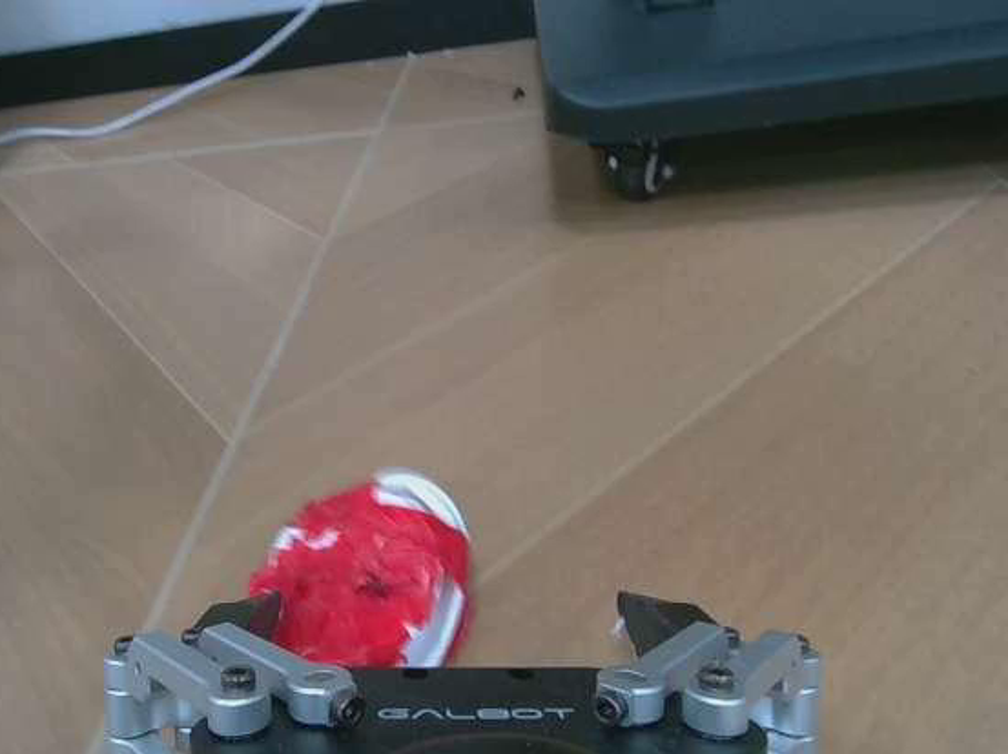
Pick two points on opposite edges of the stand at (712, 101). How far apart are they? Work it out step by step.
True size ≈ 20.7 cm
Opposite edges: (544, 101), (974, 101)
Size in the image = 974 - 544 = 430 px
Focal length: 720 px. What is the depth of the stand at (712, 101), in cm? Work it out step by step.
Depth = focal length * true size / size in the image = 720 * 20.7 / 430 = 34.7 cm
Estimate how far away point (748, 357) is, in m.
0.322
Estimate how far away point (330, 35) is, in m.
0.778
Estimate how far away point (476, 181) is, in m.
0.509
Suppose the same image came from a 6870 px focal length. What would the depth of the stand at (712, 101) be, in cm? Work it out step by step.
Depth = focal length * true size / size in the image = 6870 * 20.7 / 430 = 330.7 cm
